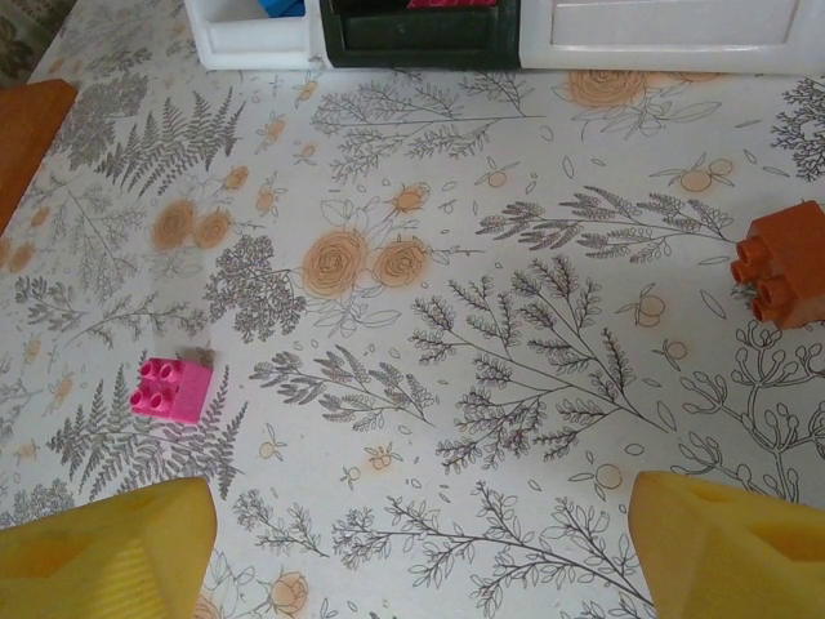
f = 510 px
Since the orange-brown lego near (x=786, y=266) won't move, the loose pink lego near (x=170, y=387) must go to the right in the image to meet it.
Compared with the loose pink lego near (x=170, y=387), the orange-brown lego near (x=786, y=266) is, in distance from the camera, closer.
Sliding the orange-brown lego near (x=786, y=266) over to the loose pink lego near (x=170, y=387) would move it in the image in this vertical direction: down.
